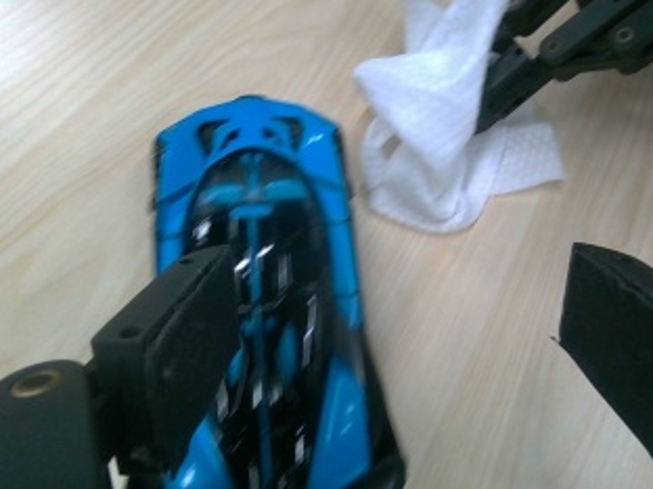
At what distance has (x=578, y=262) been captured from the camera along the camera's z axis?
0.269ft

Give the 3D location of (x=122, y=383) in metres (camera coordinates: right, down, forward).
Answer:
(-0.027, 0.019, 0.063)

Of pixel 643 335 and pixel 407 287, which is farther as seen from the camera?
pixel 407 287

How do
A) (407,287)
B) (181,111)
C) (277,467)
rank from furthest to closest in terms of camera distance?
(181,111) → (407,287) → (277,467)

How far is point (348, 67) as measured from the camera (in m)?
0.210

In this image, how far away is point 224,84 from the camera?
0.662 feet

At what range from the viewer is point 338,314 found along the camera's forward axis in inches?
5.28

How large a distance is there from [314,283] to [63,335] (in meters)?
0.088

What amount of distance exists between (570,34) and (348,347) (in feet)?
0.425

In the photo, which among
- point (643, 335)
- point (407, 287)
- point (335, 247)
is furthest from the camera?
point (407, 287)

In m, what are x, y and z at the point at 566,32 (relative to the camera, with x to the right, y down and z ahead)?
(0.083, -0.074, 0.151)

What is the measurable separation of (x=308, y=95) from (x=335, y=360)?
124 mm

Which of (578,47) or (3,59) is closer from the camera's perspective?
(578,47)

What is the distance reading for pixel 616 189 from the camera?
0.188m

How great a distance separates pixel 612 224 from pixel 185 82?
0.192 m

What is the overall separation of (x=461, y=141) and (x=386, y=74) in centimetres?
3.6

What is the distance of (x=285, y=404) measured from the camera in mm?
121

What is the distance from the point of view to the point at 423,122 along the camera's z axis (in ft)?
0.512

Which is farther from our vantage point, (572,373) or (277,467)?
(572,373)

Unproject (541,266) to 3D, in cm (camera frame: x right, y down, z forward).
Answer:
(8.4, 0.9, 17.2)

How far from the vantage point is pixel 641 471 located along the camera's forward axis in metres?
0.143

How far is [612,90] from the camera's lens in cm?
21.2

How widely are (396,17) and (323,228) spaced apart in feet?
0.456
